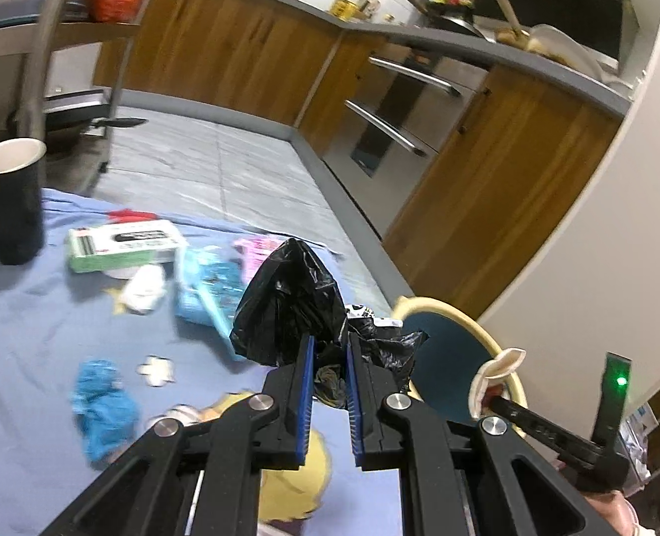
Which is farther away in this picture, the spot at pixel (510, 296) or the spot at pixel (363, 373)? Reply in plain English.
My answer is the spot at pixel (510, 296).

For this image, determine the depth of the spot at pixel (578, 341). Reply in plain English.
The camera is 0.340 m from the spot at pixel (578, 341).

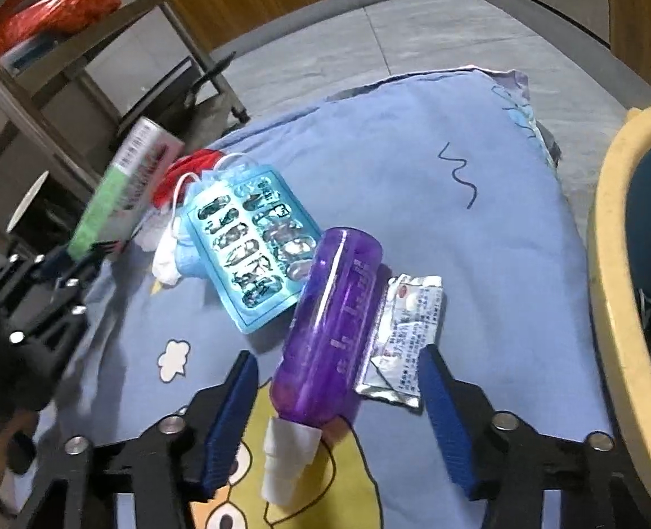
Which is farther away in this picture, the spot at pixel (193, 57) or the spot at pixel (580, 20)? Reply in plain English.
My answer is the spot at pixel (193, 57).

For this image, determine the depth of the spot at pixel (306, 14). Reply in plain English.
The camera is 1.234 m from the spot at pixel (306, 14).

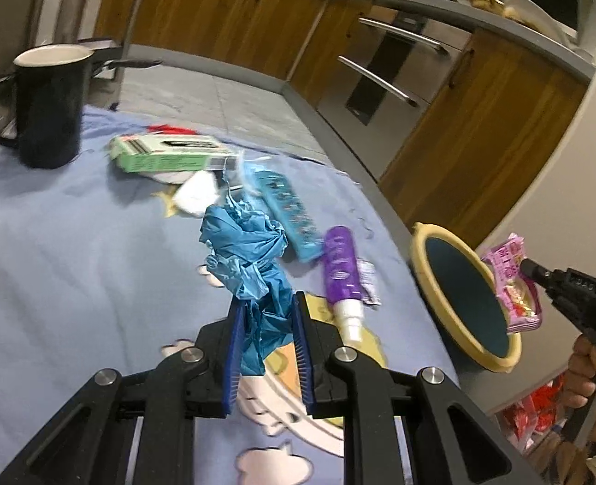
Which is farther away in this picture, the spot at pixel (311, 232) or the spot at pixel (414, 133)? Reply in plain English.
My answer is the spot at pixel (414, 133).

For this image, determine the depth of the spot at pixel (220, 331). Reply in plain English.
The camera is 0.089 m from the spot at pixel (220, 331).

